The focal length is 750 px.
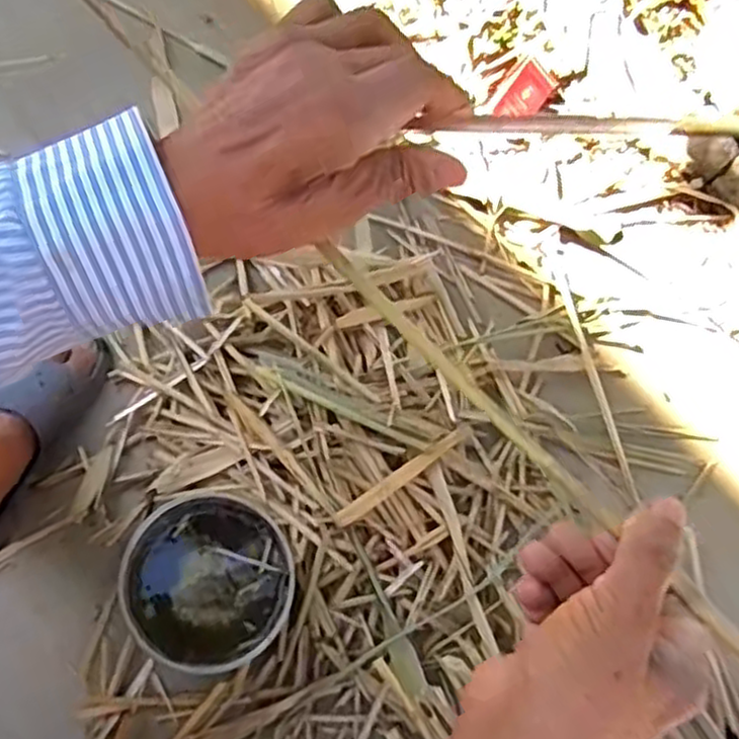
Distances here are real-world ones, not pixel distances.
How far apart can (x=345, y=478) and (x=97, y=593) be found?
293mm

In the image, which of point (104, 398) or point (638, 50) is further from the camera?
point (638, 50)

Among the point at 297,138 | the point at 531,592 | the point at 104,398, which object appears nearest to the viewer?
the point at 297,138

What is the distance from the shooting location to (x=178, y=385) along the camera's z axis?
814 mm

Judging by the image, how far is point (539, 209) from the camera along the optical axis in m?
0.95

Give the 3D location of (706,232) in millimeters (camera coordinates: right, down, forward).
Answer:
(425, -174, 967)

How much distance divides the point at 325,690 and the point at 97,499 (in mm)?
306

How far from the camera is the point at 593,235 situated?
0.94 m

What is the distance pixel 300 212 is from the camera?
0.995 feet

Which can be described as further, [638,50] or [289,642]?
[638,50]

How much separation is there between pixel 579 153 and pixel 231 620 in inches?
28.06

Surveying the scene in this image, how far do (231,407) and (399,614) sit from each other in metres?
0.27

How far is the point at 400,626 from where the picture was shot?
2.490 ft

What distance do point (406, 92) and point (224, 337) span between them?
1.866 ft

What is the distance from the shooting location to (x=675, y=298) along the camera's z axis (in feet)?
3.12

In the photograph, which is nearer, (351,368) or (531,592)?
(531,592)

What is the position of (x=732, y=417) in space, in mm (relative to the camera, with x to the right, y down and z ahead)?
(433, 57, 917)

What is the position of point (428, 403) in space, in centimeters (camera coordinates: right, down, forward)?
(6.3, 3.7, 81.6)

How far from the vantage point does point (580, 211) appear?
3.157 feet

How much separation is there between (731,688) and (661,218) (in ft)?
1.81

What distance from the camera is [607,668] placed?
282mm

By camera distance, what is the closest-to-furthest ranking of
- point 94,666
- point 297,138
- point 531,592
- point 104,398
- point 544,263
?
1. point 297,138
2. point 531,592
3. point 94,666
4. point 104,398
5. point 544,263

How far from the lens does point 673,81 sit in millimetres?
952
